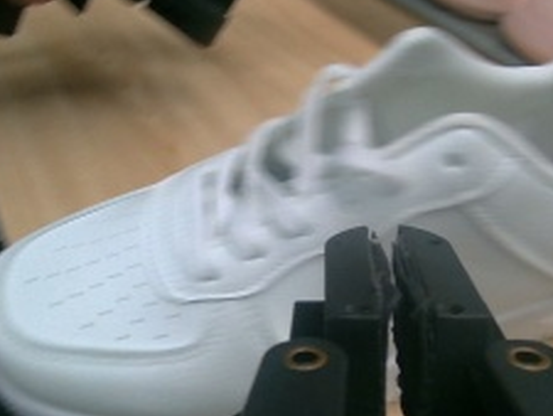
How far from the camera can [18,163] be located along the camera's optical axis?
1.096 feet

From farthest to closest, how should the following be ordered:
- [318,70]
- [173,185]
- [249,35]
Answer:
[249,35] > [318,70] > [173,185]

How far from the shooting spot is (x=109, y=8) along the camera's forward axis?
1.481 feet

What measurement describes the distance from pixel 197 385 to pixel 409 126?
11.3 cm

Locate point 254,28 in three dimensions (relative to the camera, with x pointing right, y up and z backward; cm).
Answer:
(-1.4, 13.1, -40.2)

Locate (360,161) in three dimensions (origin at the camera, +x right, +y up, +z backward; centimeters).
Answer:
(2.4, 1.3, -14.9)

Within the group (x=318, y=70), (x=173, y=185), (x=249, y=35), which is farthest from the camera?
(x=249, y=35)

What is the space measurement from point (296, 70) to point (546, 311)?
23.4 cm

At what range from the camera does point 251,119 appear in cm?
33.0

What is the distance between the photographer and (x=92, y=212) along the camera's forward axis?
0.211 metres

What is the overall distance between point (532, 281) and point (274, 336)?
0.083 metres

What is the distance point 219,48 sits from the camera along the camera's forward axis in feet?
1.277

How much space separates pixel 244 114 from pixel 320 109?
6.59 inches

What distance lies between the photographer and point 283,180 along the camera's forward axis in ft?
0.570

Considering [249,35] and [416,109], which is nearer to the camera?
[416,109]

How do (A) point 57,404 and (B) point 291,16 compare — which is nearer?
(A) point 57,404

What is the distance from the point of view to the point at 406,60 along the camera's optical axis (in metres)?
0.174

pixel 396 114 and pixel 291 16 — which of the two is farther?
pixel 291 16

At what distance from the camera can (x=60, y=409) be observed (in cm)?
17.5

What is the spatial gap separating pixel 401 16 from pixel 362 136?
0.245 metres

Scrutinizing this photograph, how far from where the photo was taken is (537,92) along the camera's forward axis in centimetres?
20.2

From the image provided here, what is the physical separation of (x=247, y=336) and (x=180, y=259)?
32 millimetres

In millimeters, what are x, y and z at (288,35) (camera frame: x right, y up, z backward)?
(10, 122, -389)
